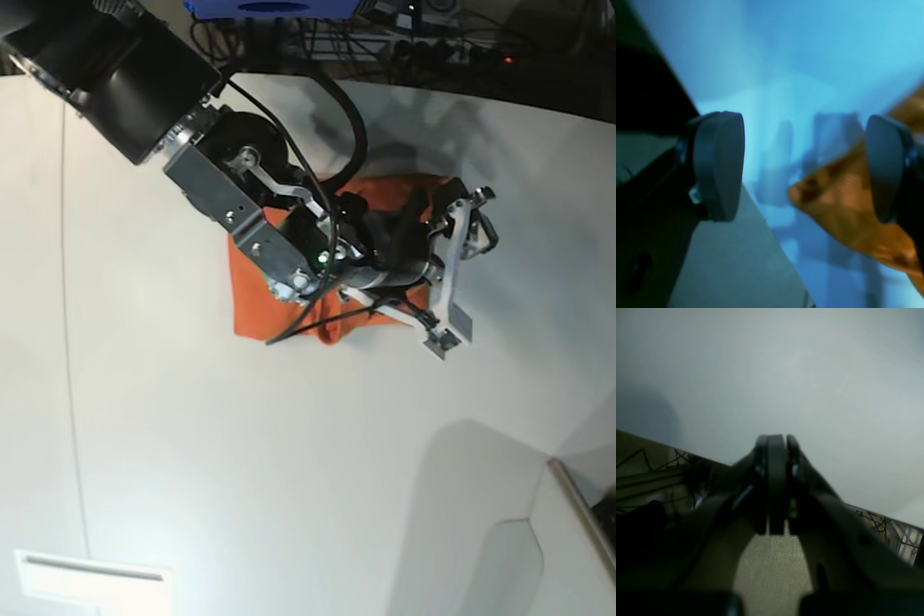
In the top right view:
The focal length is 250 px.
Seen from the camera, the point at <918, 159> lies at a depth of 7.3 cm.
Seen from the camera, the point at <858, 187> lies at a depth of 17.9 cm.
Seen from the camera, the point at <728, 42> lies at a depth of 27.3 cm.
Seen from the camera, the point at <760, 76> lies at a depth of 25.1 cm.
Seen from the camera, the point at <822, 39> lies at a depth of 20.9 cm.
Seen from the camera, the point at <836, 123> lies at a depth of 20.6 cm.
